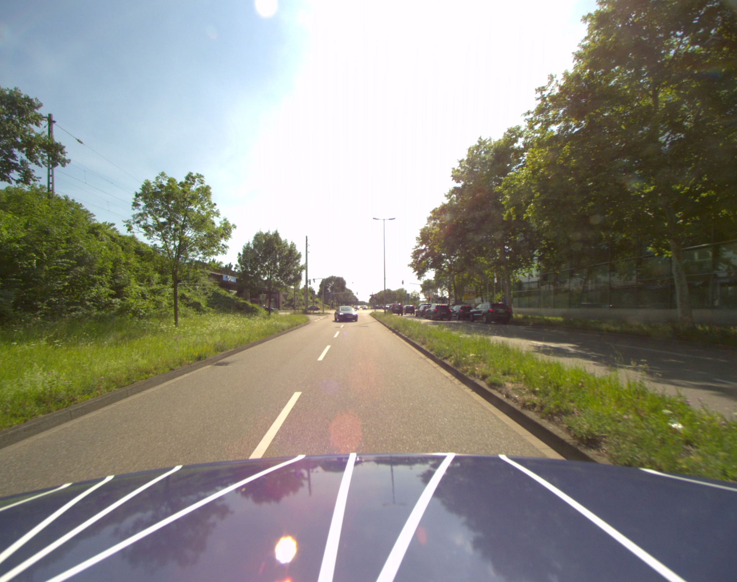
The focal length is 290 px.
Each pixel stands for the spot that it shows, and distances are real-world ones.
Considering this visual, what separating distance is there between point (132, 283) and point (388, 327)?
14589 millimetres

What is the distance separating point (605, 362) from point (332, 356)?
779cm

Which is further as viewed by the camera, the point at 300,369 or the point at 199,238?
the point at 199,238

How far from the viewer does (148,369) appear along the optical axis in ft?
19.0

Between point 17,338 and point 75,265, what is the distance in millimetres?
6583

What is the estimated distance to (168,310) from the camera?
15734mm

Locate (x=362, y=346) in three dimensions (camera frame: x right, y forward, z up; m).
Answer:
(-0.30, 11.29, -2.20)

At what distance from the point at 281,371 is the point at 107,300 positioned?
11.6 meters

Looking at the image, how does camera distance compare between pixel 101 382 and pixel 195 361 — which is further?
pixel 195 361

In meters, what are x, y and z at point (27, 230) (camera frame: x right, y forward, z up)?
(-13.92, 11.23, 2.47)

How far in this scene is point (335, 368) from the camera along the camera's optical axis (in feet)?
24.6

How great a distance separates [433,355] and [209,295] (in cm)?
2177

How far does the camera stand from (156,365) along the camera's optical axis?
620 centimetres

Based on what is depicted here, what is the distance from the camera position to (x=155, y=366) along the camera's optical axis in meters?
6.19

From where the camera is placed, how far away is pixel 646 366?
8035 mm

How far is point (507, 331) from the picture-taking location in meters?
17.9

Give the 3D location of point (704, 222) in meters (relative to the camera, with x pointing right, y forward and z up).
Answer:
(13.65, 12.85, 2.75)

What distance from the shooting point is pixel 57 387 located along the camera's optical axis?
4.44m

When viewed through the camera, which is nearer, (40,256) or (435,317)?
(40,256)

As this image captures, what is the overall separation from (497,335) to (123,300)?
18969mm

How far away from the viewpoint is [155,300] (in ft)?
52.3

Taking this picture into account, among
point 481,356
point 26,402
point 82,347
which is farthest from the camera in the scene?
point 82,347

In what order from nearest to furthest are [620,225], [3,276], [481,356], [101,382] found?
1. [101,382]
2. [481,356]
3. [3,276]
4. [620,225]
